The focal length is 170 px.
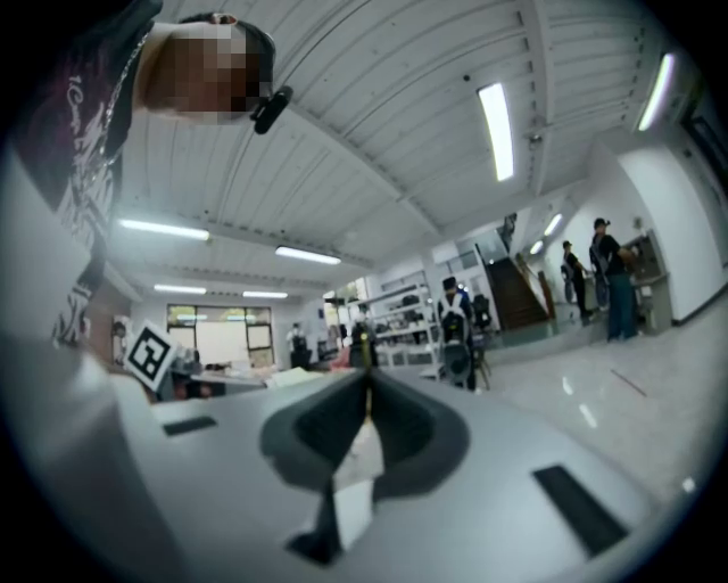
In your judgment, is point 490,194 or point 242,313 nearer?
point 490,194

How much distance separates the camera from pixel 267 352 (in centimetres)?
578.9

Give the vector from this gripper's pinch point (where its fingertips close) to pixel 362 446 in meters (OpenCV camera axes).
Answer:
(-0.050, 1.551, 1.256)

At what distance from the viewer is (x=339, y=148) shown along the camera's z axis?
4.182 ft

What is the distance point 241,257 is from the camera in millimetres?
3087

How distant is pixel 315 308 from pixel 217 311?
3.78m

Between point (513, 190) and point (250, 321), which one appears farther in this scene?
point (250, 321)

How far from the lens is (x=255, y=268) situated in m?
3.65

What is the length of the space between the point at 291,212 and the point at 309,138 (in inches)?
45.77

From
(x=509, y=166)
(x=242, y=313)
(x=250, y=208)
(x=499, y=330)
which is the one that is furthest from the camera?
(x=242, y=313)

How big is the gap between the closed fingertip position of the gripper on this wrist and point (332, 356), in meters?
7.31

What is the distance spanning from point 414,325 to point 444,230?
2.07 meters

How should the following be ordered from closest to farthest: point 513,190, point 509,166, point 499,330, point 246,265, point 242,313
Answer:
point 509,166, point 513,190, point 246,265, point 499,330, point 242,313

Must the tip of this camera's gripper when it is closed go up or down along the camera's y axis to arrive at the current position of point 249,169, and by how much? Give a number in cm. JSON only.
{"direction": "up", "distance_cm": 133.5}

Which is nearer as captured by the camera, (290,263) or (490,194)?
(490,194)

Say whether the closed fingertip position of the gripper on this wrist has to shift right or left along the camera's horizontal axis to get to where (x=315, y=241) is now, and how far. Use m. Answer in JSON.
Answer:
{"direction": "left", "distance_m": 1.010}

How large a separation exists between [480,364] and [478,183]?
8.903ft

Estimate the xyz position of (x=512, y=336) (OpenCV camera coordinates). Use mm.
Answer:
(3232, 1086, 3094)

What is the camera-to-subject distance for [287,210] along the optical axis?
218.5 centimetres

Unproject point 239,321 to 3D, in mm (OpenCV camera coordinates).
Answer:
(-4648, 1218, 5295)

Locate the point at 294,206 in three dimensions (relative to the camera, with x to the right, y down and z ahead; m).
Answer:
(-1.036, -1.141, 2.163)

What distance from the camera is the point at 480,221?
287.9cm

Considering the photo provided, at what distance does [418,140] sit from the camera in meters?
1.47

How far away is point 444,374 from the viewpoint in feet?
9.49

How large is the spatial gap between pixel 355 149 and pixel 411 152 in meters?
0.66

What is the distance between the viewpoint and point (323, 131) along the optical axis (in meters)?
1.09

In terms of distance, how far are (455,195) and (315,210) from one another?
7.306 ft
